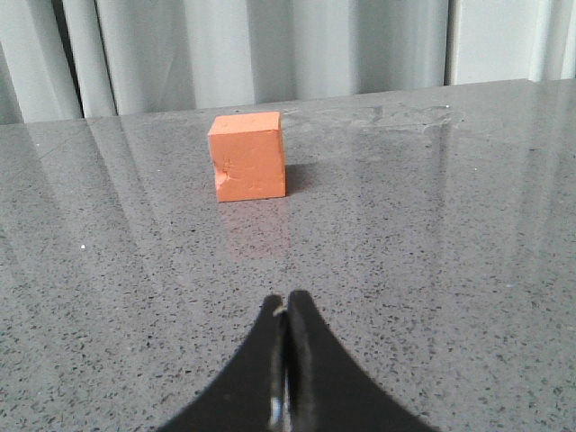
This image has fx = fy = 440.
1. The surface at (x=326, y=271) and the surface at (x=60, y=21): distance?
63.5 cm
2. Does the surface at (x=261, y=380) appear deeper in the image than the surface at (x=403, y=142)? True or false?
False
3. Let me know the depth of the surface at (x=297, y=102).
70.0 cm
4. Check: the surface at (x=60, y=21) nearer than 170 cm to camera? True or false?
True
5. Which is the closer of the two, the surface at (x=329, y=180) or the surface at (x=326, y=271)?
The surface at (x=326, y=271)
